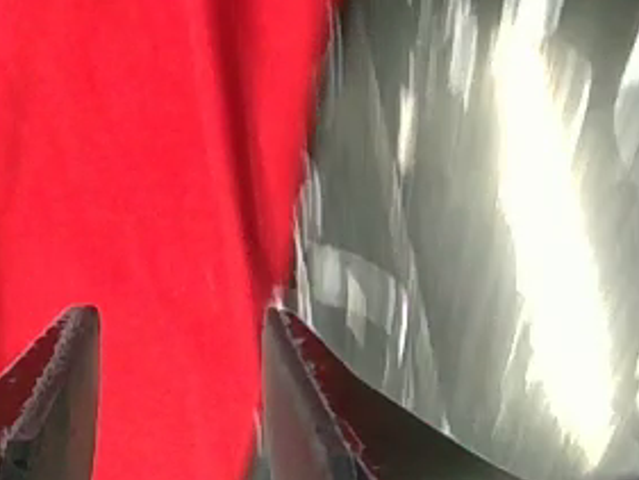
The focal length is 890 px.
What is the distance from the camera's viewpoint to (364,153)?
0.948 feet

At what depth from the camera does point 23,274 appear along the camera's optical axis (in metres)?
0.39

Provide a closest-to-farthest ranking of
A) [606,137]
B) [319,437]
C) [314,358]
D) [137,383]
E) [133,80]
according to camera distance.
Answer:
[319,437] → [314,358] → [606,137] → [133,80] → [137,383]

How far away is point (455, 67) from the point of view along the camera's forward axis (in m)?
0.27

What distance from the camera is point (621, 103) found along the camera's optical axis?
0.24m

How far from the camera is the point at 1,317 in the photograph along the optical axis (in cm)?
41.3

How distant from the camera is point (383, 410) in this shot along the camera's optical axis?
0.339 ft

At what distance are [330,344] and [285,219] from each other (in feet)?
0.16

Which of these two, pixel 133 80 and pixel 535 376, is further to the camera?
pixel 133 80

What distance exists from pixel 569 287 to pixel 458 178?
1.75 inches

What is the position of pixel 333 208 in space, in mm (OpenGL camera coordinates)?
(4, 11, -302)

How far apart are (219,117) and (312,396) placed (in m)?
0.20

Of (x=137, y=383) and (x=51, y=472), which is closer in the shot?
(x=51, y=472)

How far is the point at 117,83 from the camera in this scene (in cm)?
32.3

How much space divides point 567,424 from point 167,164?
0.16m

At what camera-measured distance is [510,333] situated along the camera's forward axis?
11.13 inches

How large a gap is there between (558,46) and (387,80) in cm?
5.2

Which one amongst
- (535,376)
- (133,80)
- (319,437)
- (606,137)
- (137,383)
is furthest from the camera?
(137,383)

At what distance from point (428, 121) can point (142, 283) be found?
142 millimetres

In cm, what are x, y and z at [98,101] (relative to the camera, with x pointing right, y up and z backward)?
(-8.4, 5.3, -33.1)

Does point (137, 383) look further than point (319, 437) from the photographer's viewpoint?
Yes

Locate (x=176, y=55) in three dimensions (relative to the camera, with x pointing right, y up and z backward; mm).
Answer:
(-50, 64, -304)

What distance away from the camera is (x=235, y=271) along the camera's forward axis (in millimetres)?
325
